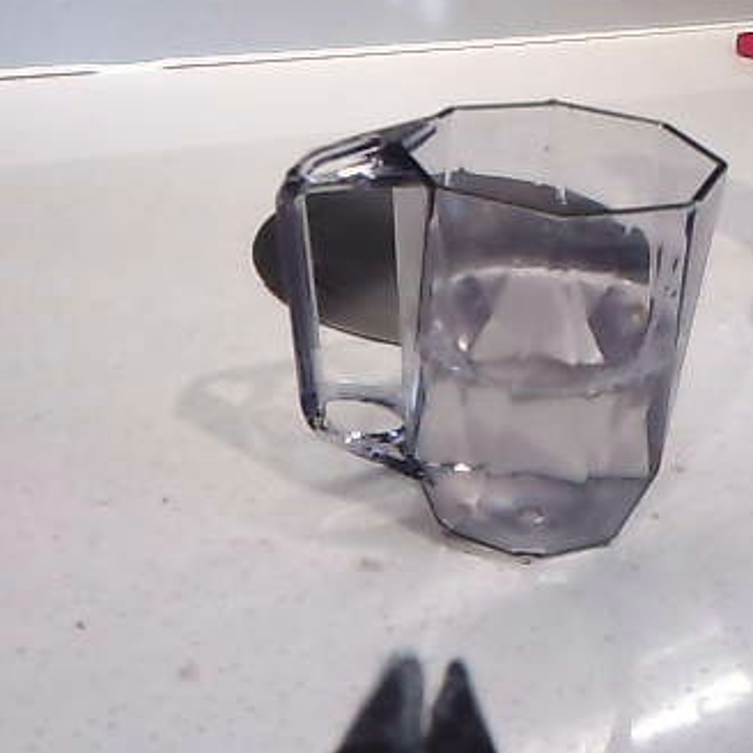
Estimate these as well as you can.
Q1. Determine whether the mug is within 9.4 in of the end-effector fingertips. Write 1 for yes and 0 for no.
A1. 1

